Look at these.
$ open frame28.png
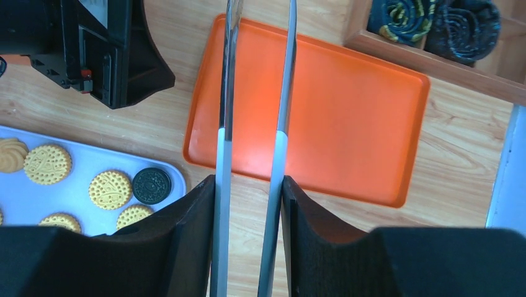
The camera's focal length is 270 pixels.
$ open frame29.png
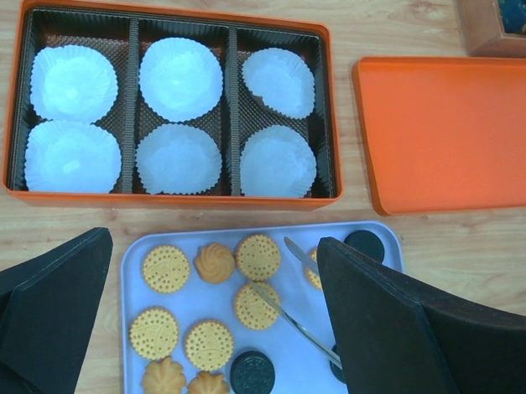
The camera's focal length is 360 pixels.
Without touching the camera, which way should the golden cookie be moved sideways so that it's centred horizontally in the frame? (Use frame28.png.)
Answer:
right
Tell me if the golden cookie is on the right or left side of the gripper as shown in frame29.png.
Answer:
left
